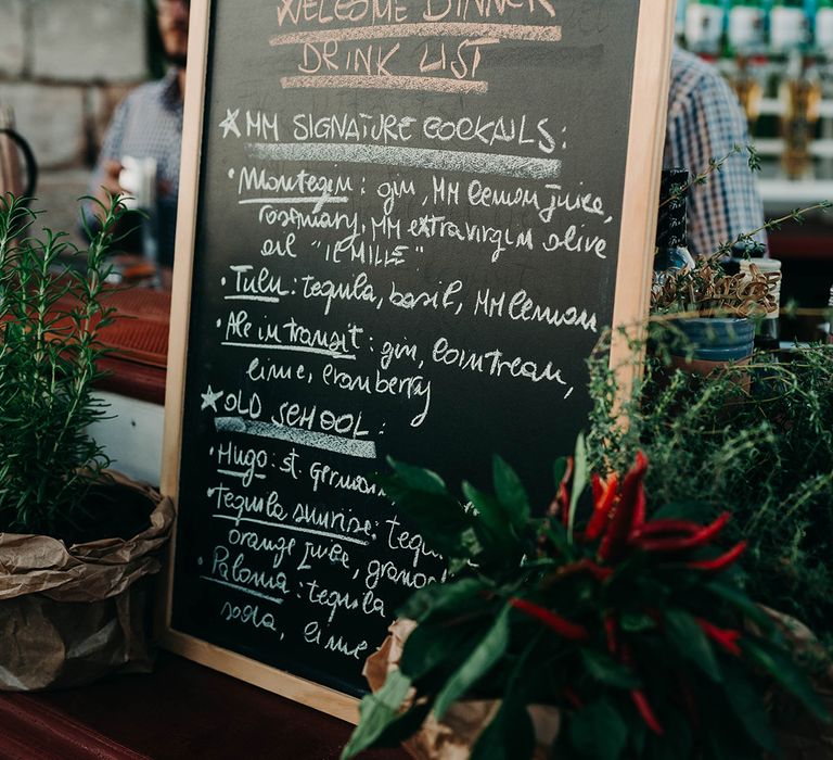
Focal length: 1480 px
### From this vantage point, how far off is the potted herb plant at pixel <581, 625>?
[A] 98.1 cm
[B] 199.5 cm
A

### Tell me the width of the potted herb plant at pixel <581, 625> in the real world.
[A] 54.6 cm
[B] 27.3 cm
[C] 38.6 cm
B

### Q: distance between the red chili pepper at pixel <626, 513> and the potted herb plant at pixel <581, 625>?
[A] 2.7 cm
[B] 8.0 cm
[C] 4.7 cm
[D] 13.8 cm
B

